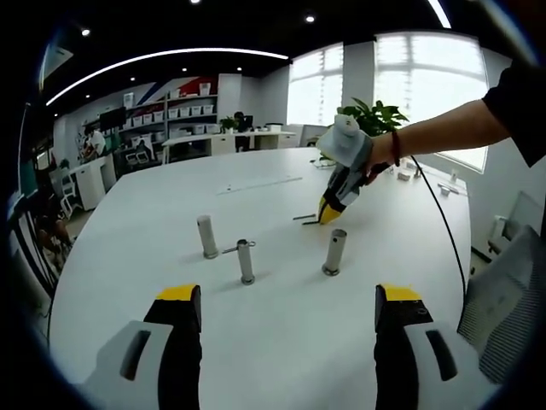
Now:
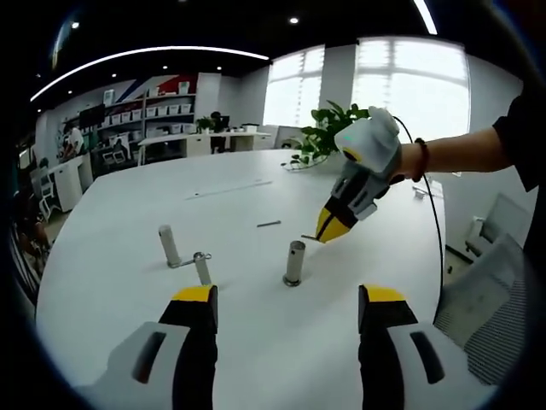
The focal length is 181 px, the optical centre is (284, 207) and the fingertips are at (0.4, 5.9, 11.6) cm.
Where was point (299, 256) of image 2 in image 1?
[340, 244]
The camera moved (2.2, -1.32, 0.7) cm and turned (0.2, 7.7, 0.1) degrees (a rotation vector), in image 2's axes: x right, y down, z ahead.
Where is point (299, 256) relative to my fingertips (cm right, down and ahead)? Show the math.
Same point in image 1: (340, 244)
Lens distortion: too large to triangulate
Depth ≈ 21.2 cm
Right of the camera ≈ 1.8 cm
Down from the camera ≈ 5.9 cm
Offset = (right, down, depth) - fingertips = (1.8, 5.9, 21.2) - (0.4, 5.9, 11.6) = (1.4, 0.0, 9.6) cm
Would the fingertips close on that exact spot? no
